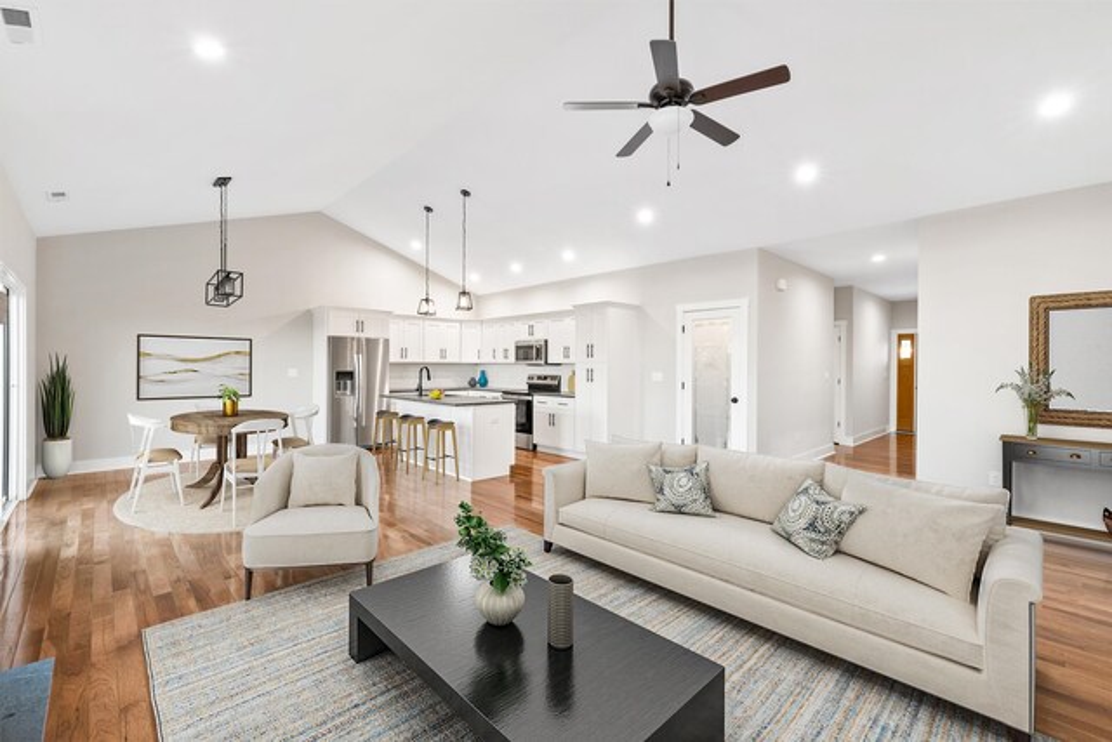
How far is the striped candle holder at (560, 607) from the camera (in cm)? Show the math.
Edge pixels: (561, 573), (560, 650)
Actual size ≈ 28.5 cm
Size in pixels = sqrt((561 - 560)^2 + (650 - 573)^2) = 77 px
Focal length ≈ 500 px
Depth = focal length * actual size / size in pixels = 500 * 28.5 / 77 = 185.1 cm
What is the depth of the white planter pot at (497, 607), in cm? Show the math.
Edge pixels: (475, 602), (524, 602)
Actual size ≈ 19.4 cm
Size in pixels = 524 - 475 = 49 px
Depth = focal length * actual size / size in pixels = 500 * 19.4 / 49 = 198.0 cm
